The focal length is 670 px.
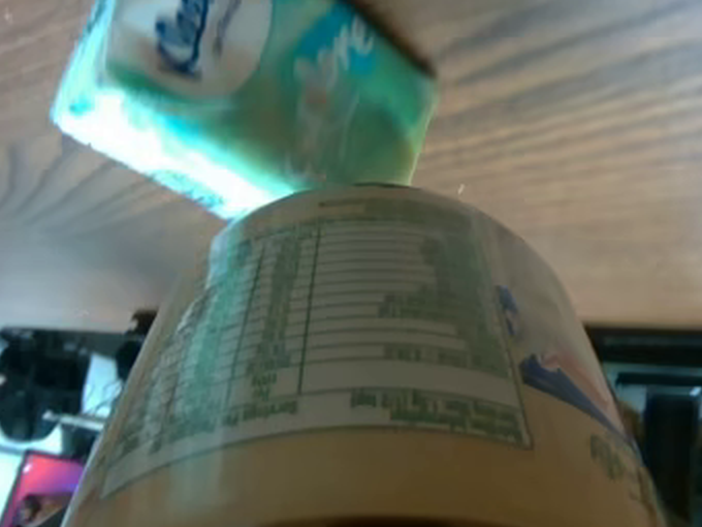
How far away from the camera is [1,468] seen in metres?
4.425

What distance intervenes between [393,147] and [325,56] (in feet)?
0.089

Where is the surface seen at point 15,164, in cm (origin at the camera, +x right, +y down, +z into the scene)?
(-14.5, -4.3, 29.9)

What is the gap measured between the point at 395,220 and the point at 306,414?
0.035 metres

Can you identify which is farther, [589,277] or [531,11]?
[589,277]

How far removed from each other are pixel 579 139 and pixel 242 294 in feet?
0.416

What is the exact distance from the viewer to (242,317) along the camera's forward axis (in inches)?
3.18

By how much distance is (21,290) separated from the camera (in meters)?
0.559

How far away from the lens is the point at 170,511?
0.205 feet

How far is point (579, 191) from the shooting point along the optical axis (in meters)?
0.204

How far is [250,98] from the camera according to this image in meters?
0.130

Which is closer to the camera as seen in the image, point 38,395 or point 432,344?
point 432,344

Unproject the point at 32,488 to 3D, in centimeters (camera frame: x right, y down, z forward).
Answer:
(-148.2, 105.0, 317.4)

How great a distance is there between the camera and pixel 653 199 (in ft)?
0.648

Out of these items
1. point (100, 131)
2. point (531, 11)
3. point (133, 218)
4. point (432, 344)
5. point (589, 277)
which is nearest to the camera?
point (432, 344)

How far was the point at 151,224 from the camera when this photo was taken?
33.2 cm

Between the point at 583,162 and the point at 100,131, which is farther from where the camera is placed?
the point at 583,162

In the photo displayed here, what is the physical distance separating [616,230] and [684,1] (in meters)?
0.104

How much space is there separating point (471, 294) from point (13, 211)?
344 mm

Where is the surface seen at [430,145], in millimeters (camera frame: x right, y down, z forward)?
(24, -35, 201)

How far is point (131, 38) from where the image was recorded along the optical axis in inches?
4.61

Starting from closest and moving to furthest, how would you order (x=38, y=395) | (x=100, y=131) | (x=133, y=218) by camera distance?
1. (x=100, y=131)
2. (x=133, y=218)
3. (x=38, y=395)

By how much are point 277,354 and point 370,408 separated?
13mm
